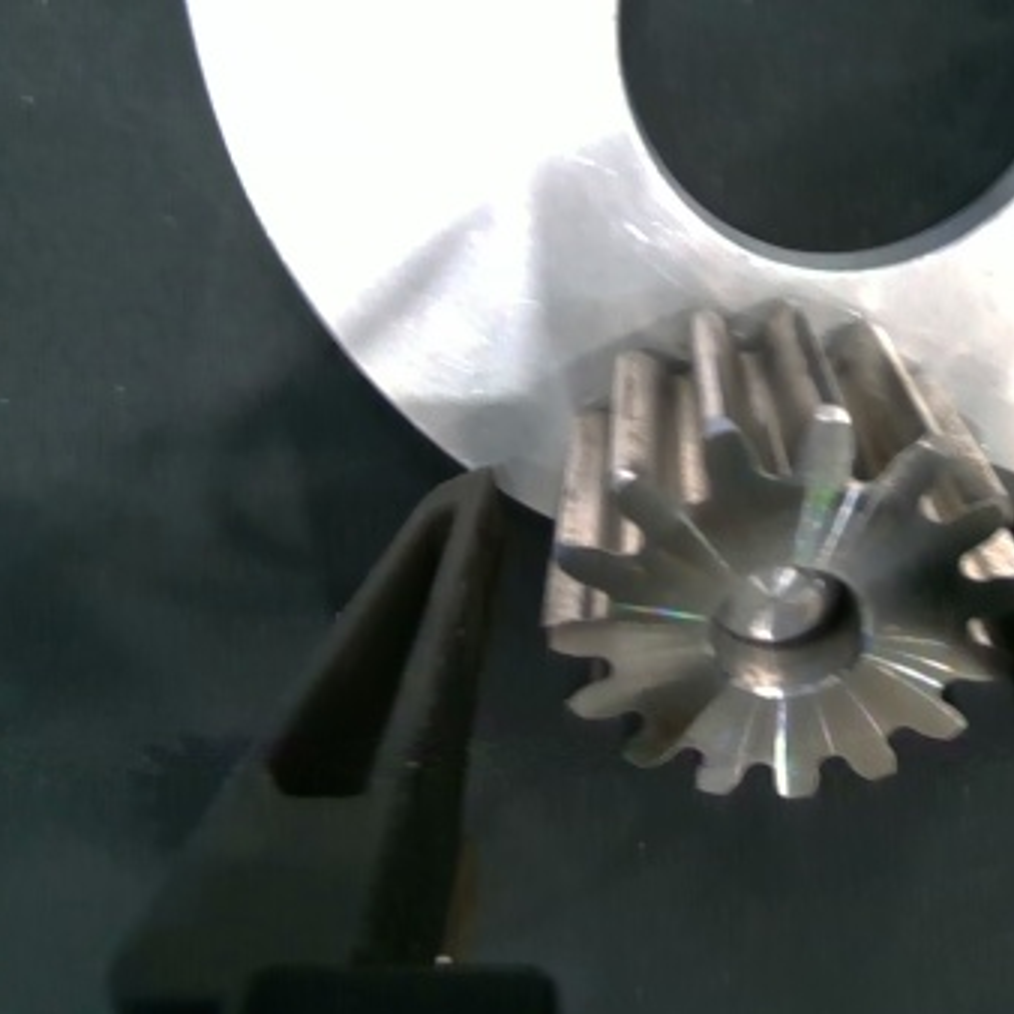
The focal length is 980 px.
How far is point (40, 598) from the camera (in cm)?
14.8
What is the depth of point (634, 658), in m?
0.105
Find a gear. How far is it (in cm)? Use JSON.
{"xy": [790, 565], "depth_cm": 10.0}
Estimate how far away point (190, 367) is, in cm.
12.6
